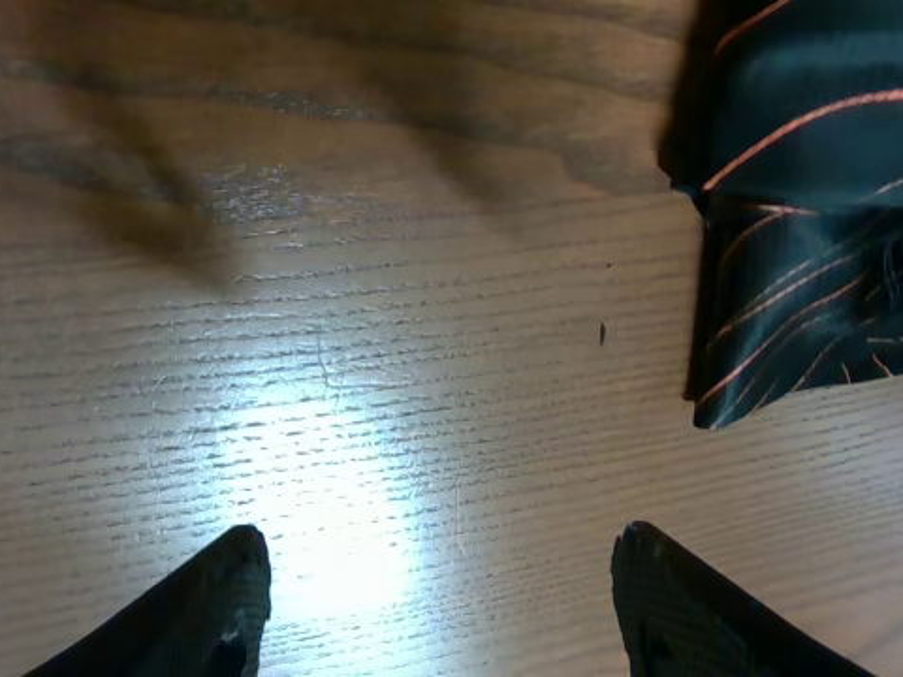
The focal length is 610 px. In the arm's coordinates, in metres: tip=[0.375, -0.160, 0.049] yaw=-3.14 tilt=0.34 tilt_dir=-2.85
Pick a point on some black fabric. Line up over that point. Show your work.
Black fabric: pixel (849, 153)
Spot straight below the gripper: (362, 398)
Gap right in the picture ≈ 0.098 m
Gap up in the picture ≈ 0.058 m
Picture right, in the arm's axes = (cos(yaw), sin(yaw)) = (cos(-3.14), sin(-3.14)) = (-1.000, -0.002)
Picture up, in the arm's axes = (-sin(yaw), cos(yaw)) = (0.002, -1.000)
Move = gap right × picture right + gap up × picture up = 0.098 × (-1.000, -0.002) + 0.058 × (0.002, -1.000) = (-0.098, -0.058) m
Goal = tip + move = (0.375, -0.160) + (-0.098, -0.058) = (0.277, -0.218) m
Distance to move = √((-0.098)² + (-0.058)²) = 0.114 m
Lined up already (within 0.02 m)? 0.114 ≥ 0.02, so no
